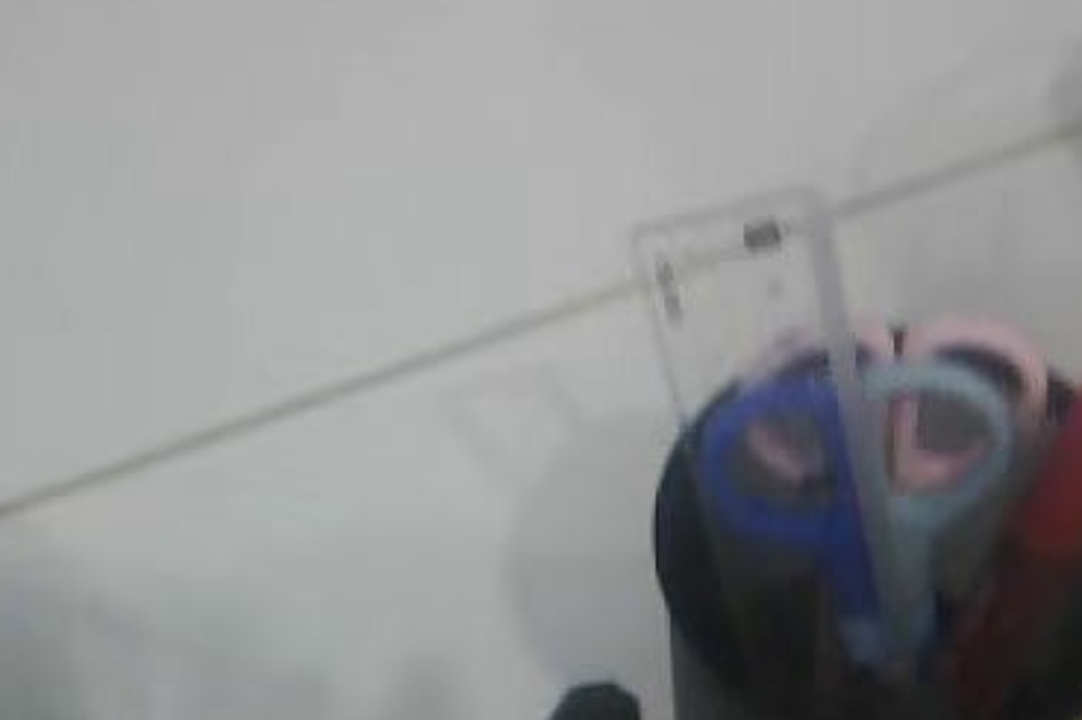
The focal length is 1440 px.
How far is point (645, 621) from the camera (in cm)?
33.4
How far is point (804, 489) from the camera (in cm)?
23.7
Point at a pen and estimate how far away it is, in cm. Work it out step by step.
Position in the image: (1004, 633)
Edges: (1010, 528), (1078, 563)
Apparent span = √((1078 − 1010)² + (563 − 528)²) = 76 px
True span ≈ 1.2 cm
Distance = focal length × true span / apparent span = 1440 × 1.2 / 76 = 22.7 cm
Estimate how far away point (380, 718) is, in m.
0.321
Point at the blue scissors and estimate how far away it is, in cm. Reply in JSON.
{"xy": [821, 530], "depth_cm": 24.0}
